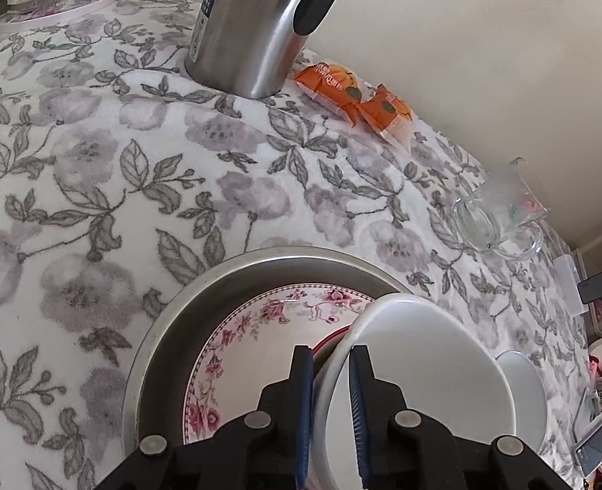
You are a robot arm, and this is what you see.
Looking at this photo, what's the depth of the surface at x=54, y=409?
15.0 centimeters

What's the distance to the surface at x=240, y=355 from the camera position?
18.5 centimeters

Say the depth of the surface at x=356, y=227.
32.1 centimeters

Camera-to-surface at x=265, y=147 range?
31.5 centimeters

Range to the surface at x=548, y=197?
55.9 centimeters

